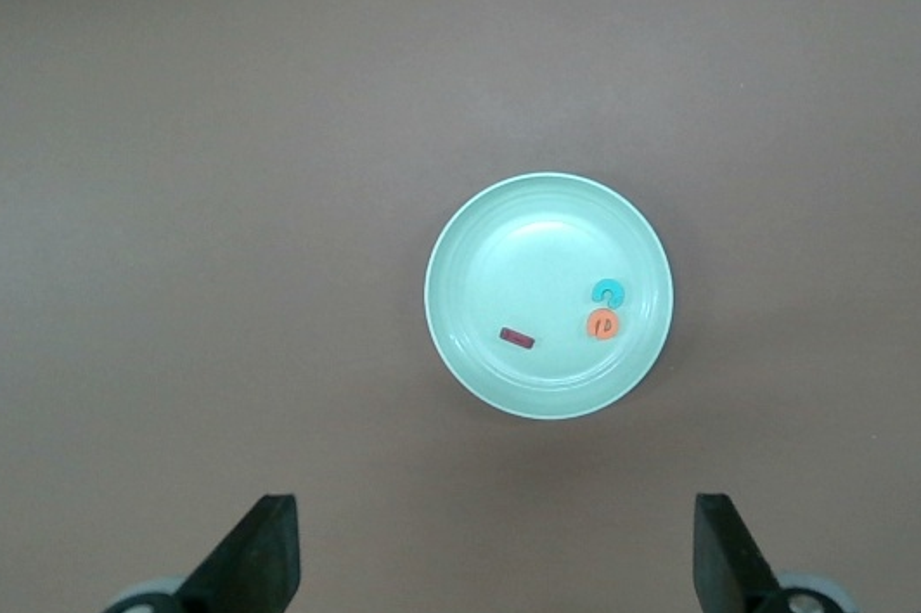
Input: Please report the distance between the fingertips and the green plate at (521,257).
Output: 394 millimetres
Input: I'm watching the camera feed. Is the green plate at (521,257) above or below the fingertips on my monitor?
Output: above
